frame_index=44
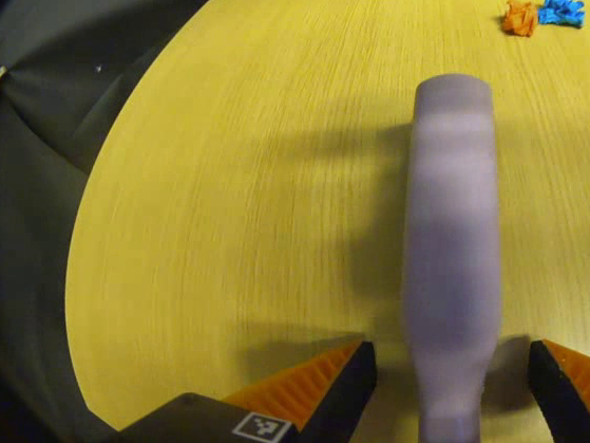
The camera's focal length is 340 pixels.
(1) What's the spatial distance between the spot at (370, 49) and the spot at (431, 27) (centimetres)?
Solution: 5.7 cm.
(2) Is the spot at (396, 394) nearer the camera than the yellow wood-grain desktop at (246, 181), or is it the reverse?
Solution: The spot at (396, 394).
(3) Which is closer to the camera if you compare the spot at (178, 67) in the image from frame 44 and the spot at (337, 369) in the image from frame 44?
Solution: The spot at (337, 369) in the image from frame 44.
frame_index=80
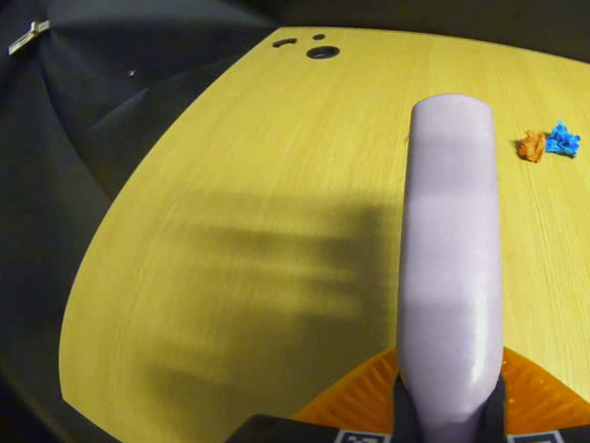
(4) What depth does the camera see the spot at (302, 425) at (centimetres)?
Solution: 8.4 cm.
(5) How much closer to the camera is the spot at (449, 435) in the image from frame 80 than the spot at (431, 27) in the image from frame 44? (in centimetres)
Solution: 13.8 cm.
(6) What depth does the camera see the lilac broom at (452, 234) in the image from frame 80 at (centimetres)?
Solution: 10.9 cm.
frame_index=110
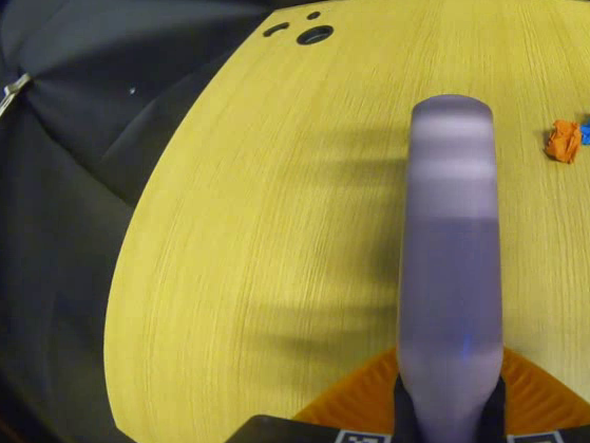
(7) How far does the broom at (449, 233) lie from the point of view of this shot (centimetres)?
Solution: 10.8 cm.
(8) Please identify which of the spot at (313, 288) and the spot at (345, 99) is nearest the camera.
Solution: The spot at (313, 288).
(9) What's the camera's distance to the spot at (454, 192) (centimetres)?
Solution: 11.2 cm.
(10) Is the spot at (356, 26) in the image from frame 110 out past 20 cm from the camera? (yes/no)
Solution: Yes.
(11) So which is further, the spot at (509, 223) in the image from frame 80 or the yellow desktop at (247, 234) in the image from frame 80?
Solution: The yellow desktop at (247, 234) in the image from frame 80.
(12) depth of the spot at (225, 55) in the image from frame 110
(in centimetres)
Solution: 58.4 cm.
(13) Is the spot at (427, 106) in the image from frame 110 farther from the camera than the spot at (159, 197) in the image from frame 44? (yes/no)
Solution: No.
